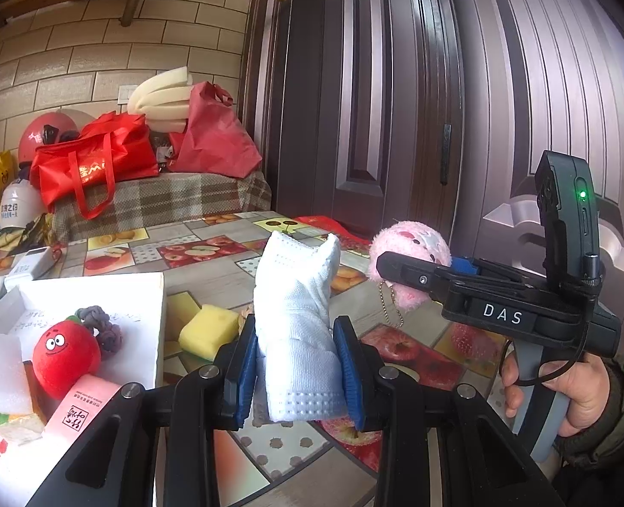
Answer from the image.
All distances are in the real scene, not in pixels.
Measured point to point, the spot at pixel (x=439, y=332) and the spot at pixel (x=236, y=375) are 283 mm apart.
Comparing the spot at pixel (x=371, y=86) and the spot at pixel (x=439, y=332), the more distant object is the spot at pixel (x=371, y=86).
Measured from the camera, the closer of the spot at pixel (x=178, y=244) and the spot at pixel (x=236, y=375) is the spot at pixel (x=236, y=375).
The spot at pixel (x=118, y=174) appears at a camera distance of 555 mm.
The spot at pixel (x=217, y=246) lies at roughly 503 mm from the camera.
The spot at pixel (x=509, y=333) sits 95 mm from the camera.
